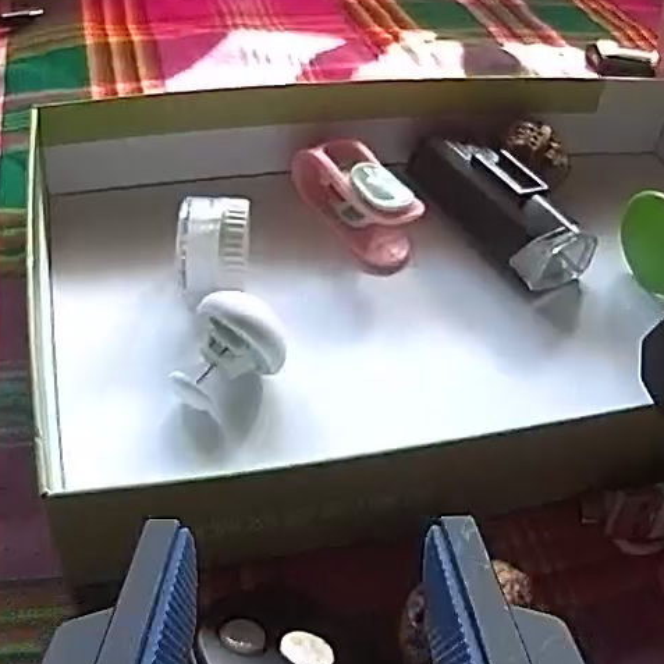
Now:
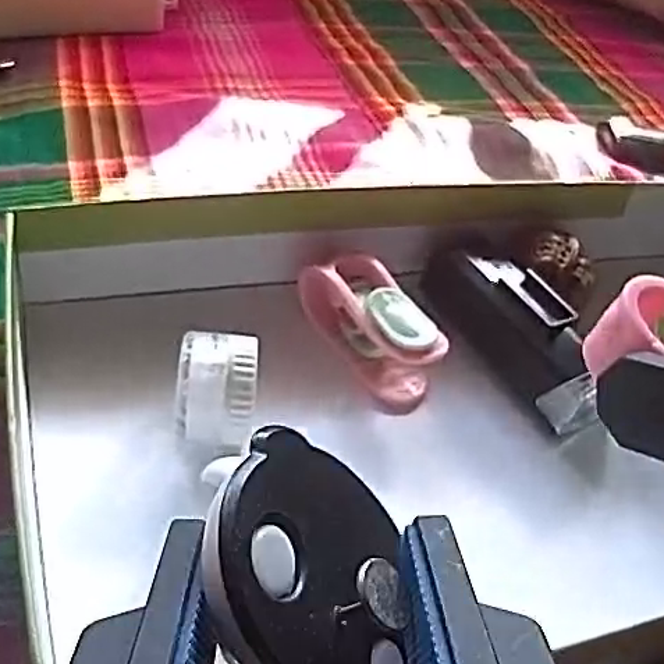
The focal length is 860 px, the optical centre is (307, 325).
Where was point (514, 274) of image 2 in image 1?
[489, 155]
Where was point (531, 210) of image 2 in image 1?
[508, 105]
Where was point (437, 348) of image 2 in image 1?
[413, 209]
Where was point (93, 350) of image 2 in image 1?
[108, 227]
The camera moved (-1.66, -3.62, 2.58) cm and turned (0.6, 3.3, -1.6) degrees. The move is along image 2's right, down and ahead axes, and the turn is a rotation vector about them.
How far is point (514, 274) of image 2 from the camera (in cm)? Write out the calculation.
Same point in image 1: (489, 155)
Lens distortion: small
Corrected for the turn = (489, 155) rotated by (-0.6, -3.3, 1.6) degrees = (442, 170)
Parallax in y = 170 - 274 = -104 px
Pixels from centre = 170 - 325 = -155 px
Depth = (focal length * move down - pixels from centre * move ahead) / parallax = (860 * (-3.62) - (-155) * 2.58) / (-104) = (-3113.2 - (-399.9)) / (-104) = -2713.3 / (-104) = 26.1 cm
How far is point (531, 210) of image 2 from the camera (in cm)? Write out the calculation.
Same point in image 1: (508, 105)
Lens distortion: too large to triangulate
Estimated depth ~ 26.9 cm
